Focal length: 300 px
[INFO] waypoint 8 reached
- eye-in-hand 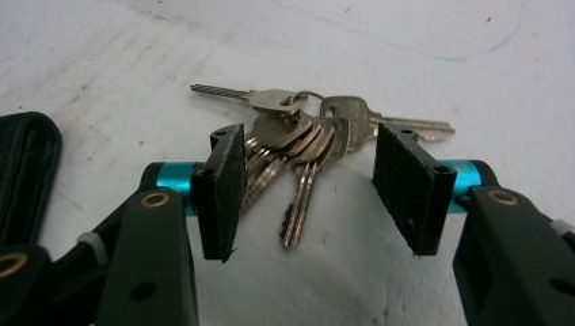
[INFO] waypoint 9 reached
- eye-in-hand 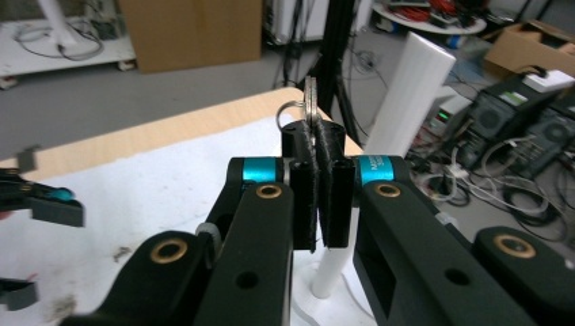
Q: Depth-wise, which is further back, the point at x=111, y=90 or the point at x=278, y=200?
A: point at x=111, y=90
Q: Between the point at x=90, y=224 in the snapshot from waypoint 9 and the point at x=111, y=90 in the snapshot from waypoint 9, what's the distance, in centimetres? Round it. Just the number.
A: 153
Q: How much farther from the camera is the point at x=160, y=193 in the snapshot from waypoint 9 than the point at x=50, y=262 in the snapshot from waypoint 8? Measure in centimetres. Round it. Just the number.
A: 31
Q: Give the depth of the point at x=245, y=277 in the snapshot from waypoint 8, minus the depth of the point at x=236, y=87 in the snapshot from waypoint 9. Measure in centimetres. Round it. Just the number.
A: -161
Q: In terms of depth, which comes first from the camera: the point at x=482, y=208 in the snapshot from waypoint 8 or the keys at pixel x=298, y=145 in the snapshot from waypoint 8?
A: point at x=482, y=208 in the snapshot from waypoint 8
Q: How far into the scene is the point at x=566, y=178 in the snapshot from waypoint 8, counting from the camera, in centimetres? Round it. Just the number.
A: 10
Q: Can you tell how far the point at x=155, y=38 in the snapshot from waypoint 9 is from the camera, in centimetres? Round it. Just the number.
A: 162
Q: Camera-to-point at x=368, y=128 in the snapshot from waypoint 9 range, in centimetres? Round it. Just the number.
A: 160
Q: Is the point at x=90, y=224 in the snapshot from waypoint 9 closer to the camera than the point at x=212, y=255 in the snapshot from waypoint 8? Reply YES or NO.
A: NO
